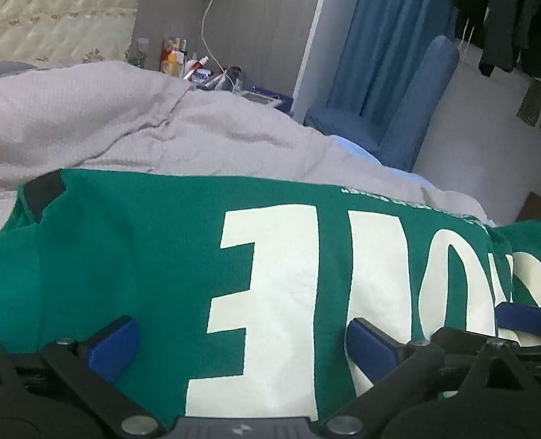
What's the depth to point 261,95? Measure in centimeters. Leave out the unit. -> 112.9
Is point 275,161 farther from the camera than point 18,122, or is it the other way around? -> point 275,161
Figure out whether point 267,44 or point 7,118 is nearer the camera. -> point 7,118
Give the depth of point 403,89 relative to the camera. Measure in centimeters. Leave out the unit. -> 179.0
